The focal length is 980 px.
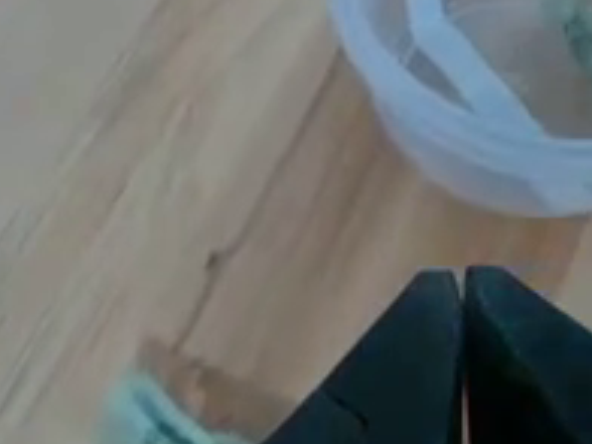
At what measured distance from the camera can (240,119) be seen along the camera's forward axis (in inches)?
10.18

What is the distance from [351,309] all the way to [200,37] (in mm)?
91

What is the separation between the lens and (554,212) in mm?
235

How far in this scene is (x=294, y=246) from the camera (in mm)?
240

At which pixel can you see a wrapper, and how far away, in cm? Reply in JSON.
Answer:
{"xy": [158, 430], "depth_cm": 21.5}

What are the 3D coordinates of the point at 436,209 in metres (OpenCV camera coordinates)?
(0.036, -0.003, 0.244)

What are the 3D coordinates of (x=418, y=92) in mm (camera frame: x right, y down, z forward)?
(25, -26, 196)

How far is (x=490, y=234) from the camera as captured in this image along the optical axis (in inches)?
9.41

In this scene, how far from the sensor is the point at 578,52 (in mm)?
263

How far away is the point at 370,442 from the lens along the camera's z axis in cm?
6.7

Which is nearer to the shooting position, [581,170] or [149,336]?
[581,170]

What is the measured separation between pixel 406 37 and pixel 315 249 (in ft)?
0.215

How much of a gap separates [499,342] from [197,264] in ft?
0.522

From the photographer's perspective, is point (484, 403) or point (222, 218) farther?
point (222, 218)

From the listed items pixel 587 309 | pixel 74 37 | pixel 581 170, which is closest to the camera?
pixel 581 170

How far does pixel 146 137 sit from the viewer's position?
10.12 inches

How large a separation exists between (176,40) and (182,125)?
0.093 ft

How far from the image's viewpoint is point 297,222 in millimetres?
244
